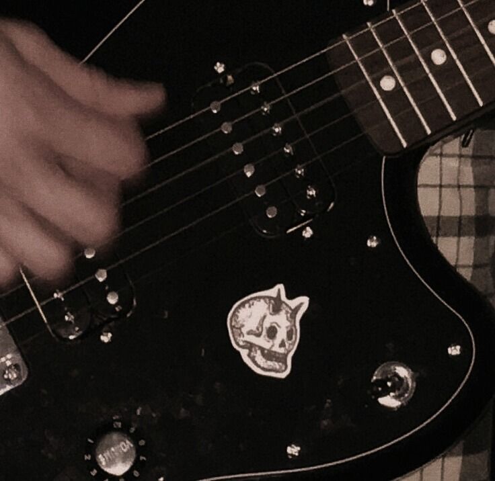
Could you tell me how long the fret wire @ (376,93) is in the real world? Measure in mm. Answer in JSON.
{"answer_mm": 55}
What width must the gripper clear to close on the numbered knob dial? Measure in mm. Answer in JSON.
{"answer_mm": 25}
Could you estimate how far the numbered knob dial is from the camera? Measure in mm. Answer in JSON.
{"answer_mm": 522}
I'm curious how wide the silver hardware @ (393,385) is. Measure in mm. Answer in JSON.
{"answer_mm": 19}
